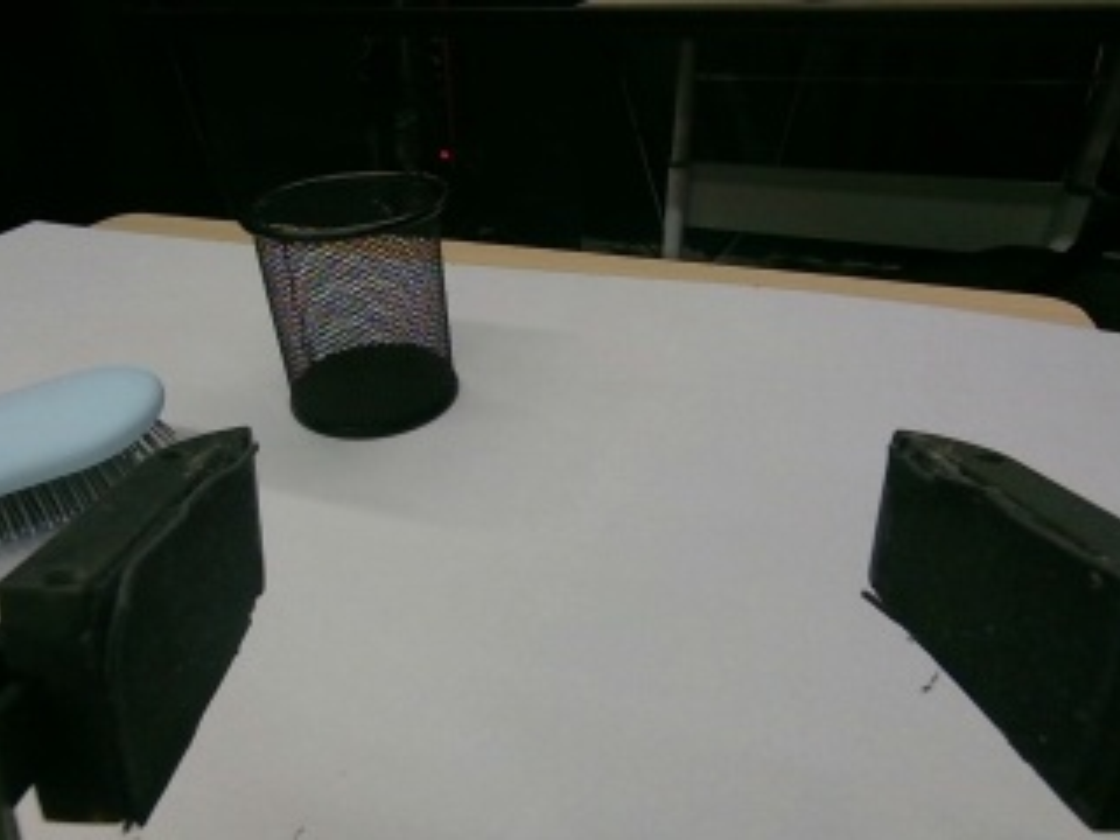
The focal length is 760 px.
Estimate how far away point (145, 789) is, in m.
0.068
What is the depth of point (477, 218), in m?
2.024
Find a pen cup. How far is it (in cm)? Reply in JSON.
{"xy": [344, 229], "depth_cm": 29.2}
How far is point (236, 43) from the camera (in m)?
1.520
